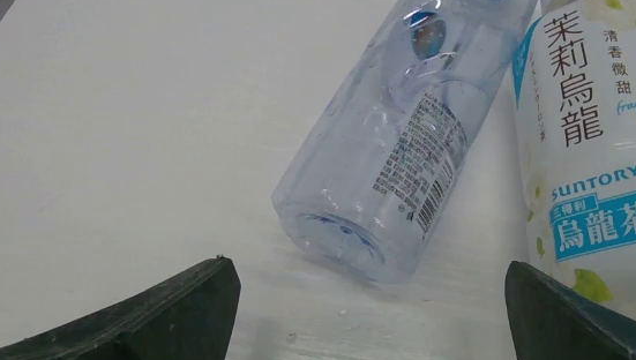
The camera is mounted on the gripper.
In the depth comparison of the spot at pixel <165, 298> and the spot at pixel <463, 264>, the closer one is the spot at pixel <165, 298>.
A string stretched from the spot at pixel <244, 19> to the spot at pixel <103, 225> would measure 4.9 inches.
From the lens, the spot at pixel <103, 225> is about 8.5 inches away.
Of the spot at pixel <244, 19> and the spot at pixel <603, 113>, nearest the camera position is the spot at pixel <603, 113>.
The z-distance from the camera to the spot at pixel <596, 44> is 6.6 inches.
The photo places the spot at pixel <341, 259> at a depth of 7.4 inches.
